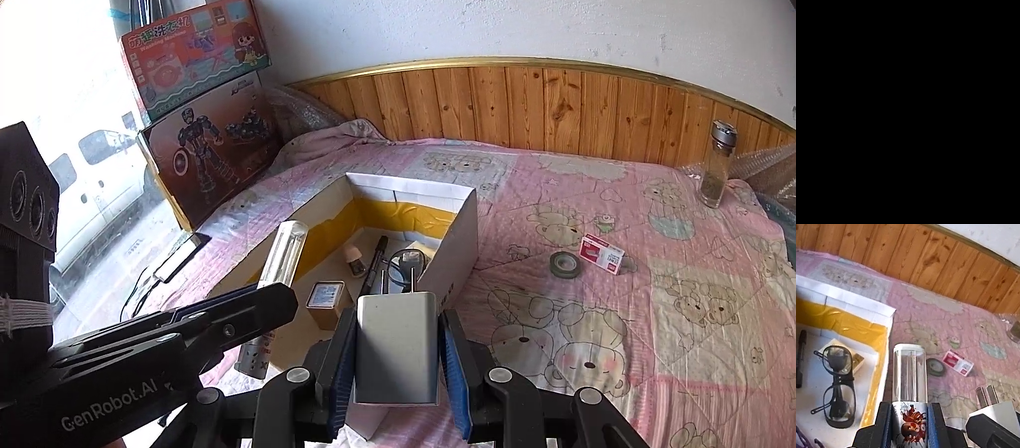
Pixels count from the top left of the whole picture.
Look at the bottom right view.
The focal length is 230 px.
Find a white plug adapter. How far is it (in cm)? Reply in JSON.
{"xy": [998, 412], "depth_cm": 13.7}
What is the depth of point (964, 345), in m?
0.635
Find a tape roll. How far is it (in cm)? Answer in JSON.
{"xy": [936, 366], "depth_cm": 51.0}
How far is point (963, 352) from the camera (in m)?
0.608
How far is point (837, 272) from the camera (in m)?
0.672
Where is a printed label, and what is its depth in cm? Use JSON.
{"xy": [912, 428], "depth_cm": 11.2}
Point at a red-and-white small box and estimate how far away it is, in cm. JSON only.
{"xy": [958, 362], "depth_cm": 52.7}
